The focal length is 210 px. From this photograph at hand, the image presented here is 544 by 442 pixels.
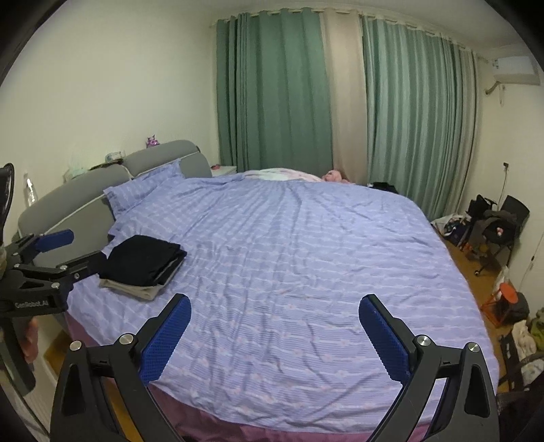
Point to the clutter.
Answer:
(492, 231)

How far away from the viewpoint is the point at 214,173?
90.78 inches

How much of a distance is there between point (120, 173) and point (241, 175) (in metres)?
1.076

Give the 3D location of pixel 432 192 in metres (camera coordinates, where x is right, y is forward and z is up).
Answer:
(1.925, 1.984, 0.490)

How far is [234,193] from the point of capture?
1.475 metres

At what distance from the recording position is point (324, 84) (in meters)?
1.835

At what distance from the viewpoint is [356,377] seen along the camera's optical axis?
0.402m

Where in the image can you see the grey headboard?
(85, 197)

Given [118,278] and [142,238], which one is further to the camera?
[142,238]

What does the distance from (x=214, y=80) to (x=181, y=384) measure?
3.069 meters

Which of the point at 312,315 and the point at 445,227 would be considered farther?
the point at 445,227

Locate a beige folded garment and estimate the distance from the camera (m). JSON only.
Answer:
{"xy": [135, 289], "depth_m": 0.597}

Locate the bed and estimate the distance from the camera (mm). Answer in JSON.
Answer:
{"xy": [288, 272], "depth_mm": 758}

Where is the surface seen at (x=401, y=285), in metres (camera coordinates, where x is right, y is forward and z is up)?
(0.479, 0.669, -0.199)

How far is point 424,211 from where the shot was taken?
2.164 meters

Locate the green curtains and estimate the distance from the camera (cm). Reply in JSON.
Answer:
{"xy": [272, 95], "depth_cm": 206.3}

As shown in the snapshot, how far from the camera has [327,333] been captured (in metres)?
0.534

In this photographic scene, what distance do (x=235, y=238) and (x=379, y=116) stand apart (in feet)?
6.729

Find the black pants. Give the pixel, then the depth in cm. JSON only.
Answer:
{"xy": [142, 260], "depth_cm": 66.2}

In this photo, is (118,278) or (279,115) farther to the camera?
(279,115)

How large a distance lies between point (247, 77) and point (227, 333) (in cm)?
258.2

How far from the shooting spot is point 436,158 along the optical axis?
1797 millimetres

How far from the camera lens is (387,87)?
1603 mm
